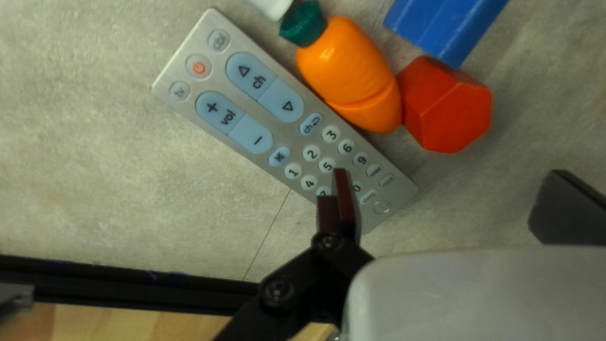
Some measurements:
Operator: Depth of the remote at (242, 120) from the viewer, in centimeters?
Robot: 16.2 cm.
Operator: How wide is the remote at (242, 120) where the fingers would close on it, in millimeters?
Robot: 47 mm.
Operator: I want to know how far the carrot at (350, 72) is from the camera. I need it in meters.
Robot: 0.145 m.
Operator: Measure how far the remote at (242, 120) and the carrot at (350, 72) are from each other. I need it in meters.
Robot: 0.055 m.
